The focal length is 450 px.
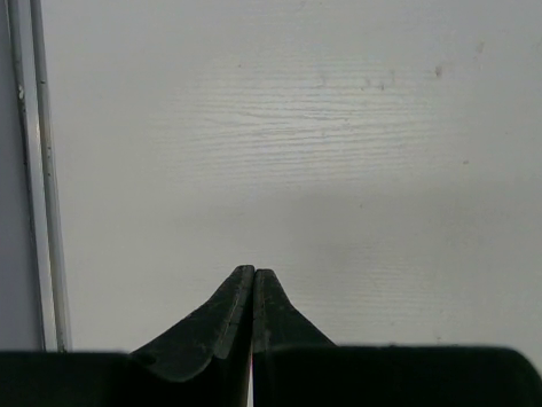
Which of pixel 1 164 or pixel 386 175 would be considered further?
pixel 1 164

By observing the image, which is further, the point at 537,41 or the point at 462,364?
the point at 537,41

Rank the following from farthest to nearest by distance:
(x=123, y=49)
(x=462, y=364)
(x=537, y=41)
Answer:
(x=123, y=49) > (x=537, y=41) > (x=462, y=364)

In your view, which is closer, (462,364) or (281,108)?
(462,364)

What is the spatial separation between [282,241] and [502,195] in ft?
0.500

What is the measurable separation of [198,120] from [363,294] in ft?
0.556

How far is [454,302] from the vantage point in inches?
12.17

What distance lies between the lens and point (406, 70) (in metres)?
0.301

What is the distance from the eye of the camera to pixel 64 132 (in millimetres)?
332

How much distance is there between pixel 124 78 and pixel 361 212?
0.634 feet

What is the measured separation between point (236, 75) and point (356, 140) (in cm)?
9.4

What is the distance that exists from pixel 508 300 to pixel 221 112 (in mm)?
238

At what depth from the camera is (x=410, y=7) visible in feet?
0.976

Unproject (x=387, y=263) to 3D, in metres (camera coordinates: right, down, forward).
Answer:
(0.082, 0.042, 0.312)

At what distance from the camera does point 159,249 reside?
1.085ft

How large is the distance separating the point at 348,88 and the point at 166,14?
0.448 ft

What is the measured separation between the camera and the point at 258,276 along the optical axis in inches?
5.19

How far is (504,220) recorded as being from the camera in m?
0.301

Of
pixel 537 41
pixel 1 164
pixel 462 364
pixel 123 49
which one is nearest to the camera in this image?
pixel 462 364

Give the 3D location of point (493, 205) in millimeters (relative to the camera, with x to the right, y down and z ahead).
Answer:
(150, 2, 301)

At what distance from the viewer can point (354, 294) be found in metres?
0.317

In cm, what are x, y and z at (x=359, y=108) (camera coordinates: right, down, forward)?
(6.0, -6.4, 30.6)

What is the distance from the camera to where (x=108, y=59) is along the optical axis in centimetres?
32.4
